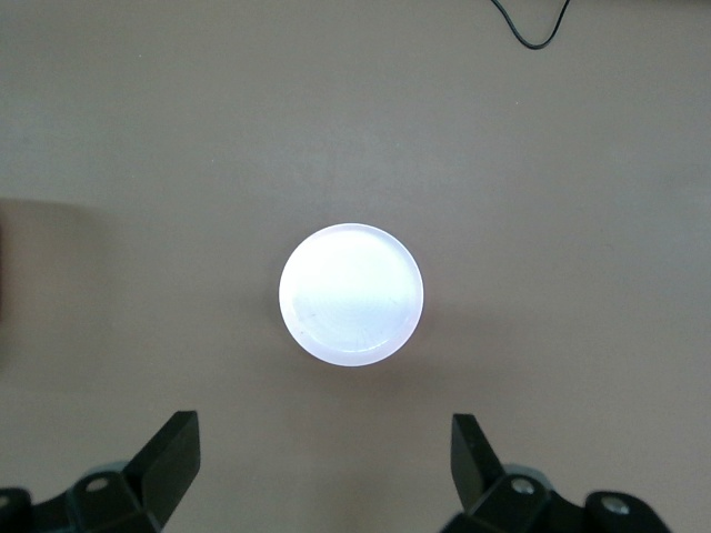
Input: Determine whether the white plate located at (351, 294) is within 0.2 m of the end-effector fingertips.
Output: no
